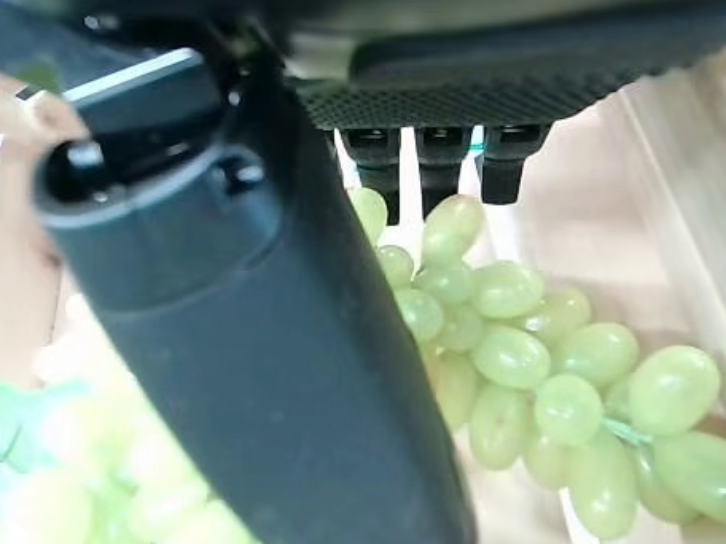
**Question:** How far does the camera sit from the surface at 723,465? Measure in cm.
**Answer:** 14.3

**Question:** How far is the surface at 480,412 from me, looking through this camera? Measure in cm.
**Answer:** 15.9

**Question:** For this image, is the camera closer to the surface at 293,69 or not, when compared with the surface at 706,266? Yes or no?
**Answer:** yes

